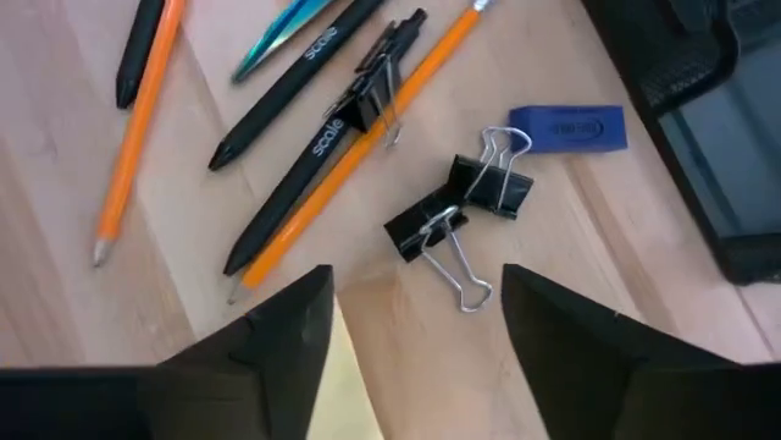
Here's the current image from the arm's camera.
Say which is more distant from the camera: the black pen at <237, 141> or the black clip at <367, 97>.
(1) the black pen
(2) the black clip
-> (1)
Tell me how wide the blue eraser is.
(1) 1.5 inches
(2) 0.8 inches
(3) 0.4 inches
-> (2)
How far from the black clip at <367, 97> is the black pen at <237, 141>?
(1) 10.5 inches
(2) 21.6 inches
(3) 5.1 inches
(4) 2.5 inches
-> (4)
Length of the blue eraser?
(1) 0.9 inches
(2) 1.9 inches
(3) 0.4 inches
-> (2)
What's the camera depth reading for the blue eraser?
(1) 6.9 inches
(2) 4.2 inches
(3) 2.6 inches
-> (1)
